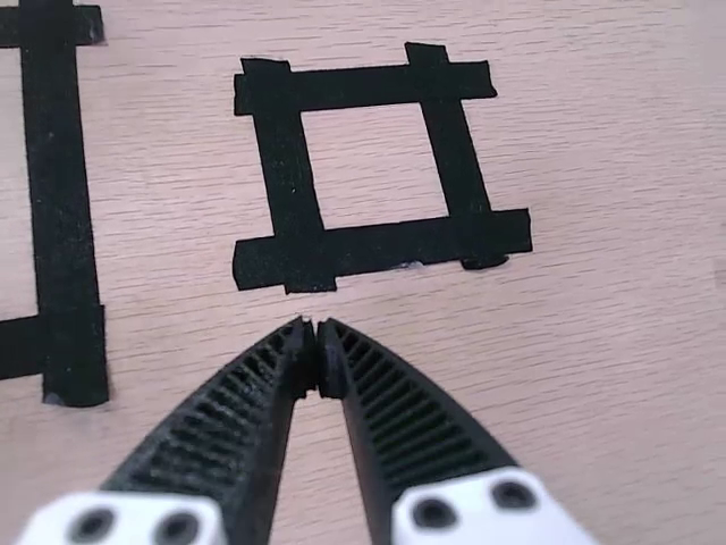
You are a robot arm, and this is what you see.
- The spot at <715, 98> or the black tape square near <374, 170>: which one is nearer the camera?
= black tape square near <374, 170>
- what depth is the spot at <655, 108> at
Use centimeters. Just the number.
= 23.7
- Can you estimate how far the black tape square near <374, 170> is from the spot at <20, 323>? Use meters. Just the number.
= 0.132
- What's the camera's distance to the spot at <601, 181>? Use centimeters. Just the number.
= 22.0
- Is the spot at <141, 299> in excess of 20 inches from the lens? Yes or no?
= no
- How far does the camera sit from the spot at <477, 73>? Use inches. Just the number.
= 8.9
